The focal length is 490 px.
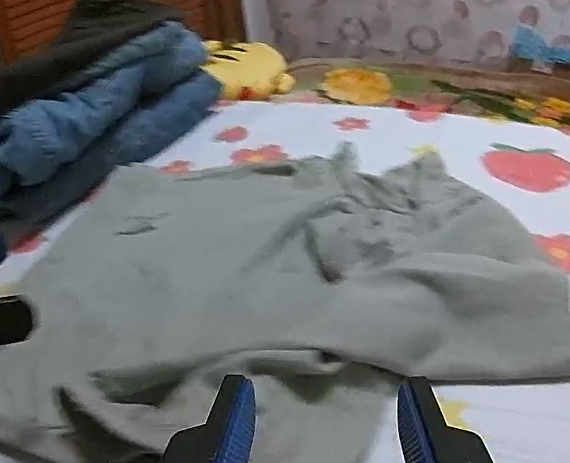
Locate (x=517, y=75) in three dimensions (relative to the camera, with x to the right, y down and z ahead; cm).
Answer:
(66.9, -46.9, 128.5)

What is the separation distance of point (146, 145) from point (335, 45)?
6.498ft

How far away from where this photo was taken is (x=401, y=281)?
226mm

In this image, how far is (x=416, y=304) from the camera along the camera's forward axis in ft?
0.706

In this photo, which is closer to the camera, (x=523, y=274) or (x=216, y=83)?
(x=523, y=274)

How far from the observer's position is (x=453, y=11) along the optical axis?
1.857 metres

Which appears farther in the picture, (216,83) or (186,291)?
(216,83)

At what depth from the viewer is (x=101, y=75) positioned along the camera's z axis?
388 millimetres

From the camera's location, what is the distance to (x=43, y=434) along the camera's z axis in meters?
0.195

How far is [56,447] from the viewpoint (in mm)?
190

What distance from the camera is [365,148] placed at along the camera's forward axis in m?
0.406

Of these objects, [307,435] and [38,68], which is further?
[38,68]

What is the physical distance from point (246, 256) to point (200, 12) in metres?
1.253

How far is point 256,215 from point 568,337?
0.203m

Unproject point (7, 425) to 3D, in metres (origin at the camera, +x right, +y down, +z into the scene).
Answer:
(-0.138, 0.091, 0.201)

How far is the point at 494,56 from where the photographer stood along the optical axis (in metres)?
1.876

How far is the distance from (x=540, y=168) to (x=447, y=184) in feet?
0.302

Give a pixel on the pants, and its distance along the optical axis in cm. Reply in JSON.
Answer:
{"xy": [266, 296], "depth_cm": 25.8}
